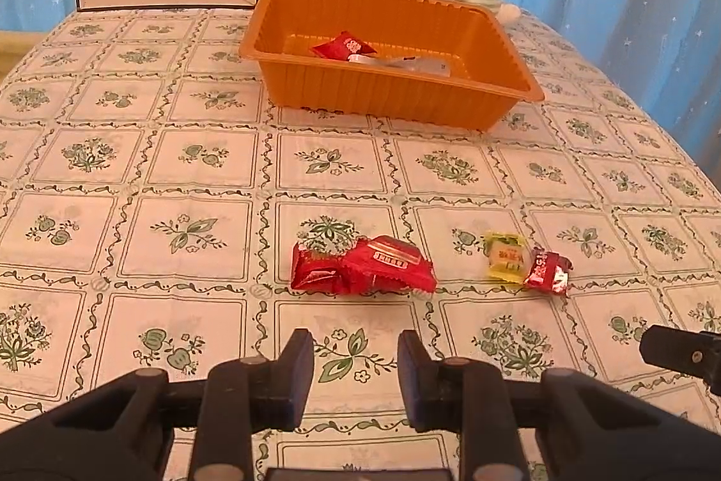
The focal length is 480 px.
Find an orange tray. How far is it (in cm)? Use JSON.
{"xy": [397, 102], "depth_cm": 42.3}
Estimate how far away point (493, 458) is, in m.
0.064
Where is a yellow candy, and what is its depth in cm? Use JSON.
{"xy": [507, 256], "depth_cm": 31.9}
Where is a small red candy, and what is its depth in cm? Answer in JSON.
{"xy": [548, 272], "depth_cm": 31.1}
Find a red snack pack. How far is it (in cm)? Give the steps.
Pixel: (362, 268)
Endpoints: (343, 262), (431, 264)
Apparent size = sqrt((431 - 343)**2 + (264 - 262)**2) = 88 px
Actual size ~ 4.9 cm
Depth = focal length * actual size / apparent size = 480 * 4.9 / 88 = 26.7 cm
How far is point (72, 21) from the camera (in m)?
0.533
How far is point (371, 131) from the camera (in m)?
0.427
